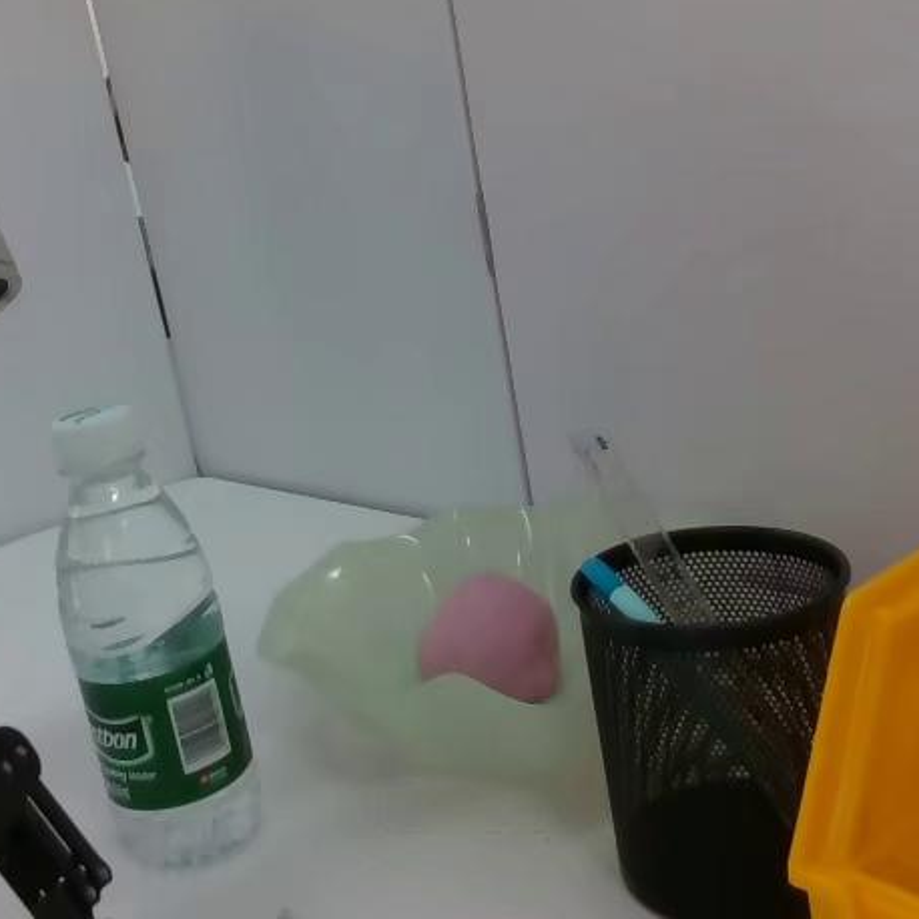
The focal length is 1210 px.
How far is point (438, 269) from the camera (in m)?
0.745
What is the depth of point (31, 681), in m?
0.688
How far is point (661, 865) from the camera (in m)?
0.392
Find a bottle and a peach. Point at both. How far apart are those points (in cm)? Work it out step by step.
Bottle: at (147, 659), depth ~ 44.5 cm
Peach: at (494, 629), depth ~ 52.7 cm
Gap in the image plane ~ 14.0 cm
Depth gap = 52.7 - 44.5 = 8.2 cm
Total distance = sqrt(gap in the image plane**2 + depth gap**2) = sqrt(14.0**2 + 8.2**2) = 16.2 cm
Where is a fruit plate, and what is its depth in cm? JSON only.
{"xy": [344, 629], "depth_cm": 58.5}
